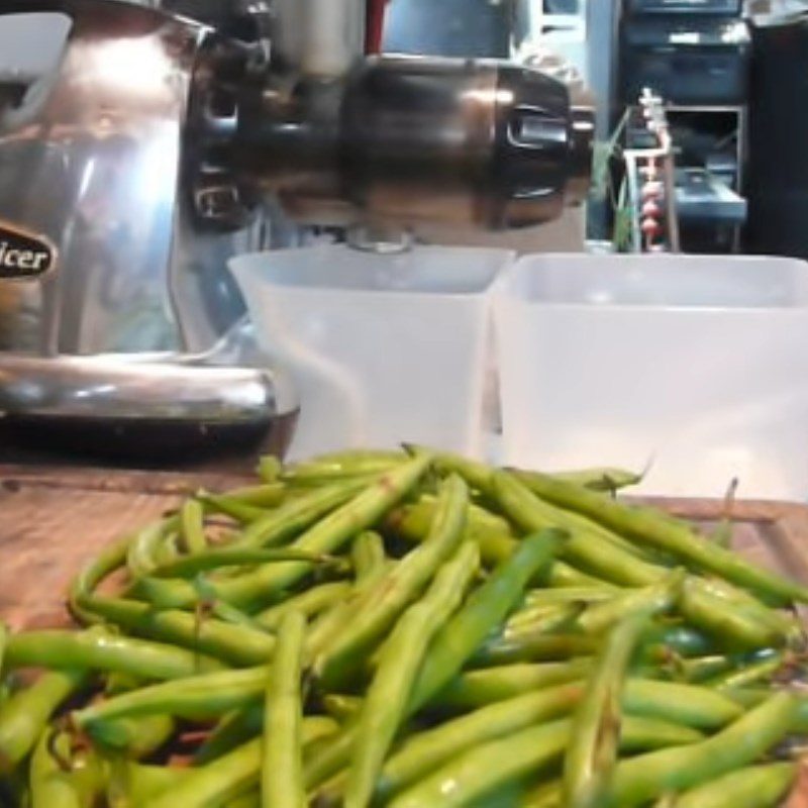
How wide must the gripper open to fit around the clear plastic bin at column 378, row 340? 134 mm
